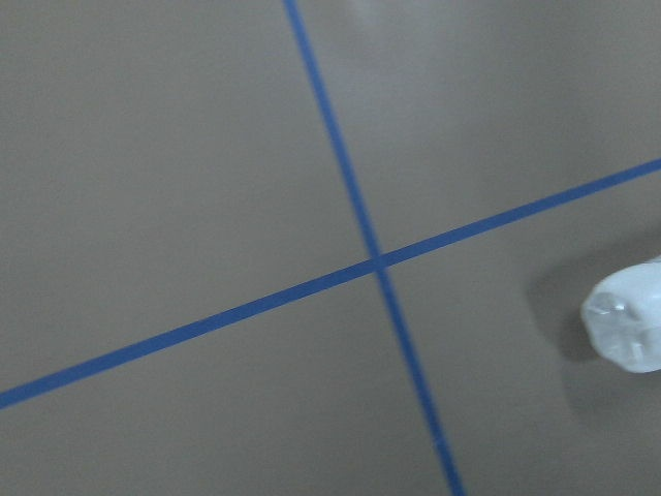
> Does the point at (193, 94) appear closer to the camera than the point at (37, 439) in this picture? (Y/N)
N.
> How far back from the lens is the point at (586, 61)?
17.0 inches.
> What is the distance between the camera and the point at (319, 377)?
13.4 inches.
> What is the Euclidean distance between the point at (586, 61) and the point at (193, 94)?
13.6 inches.
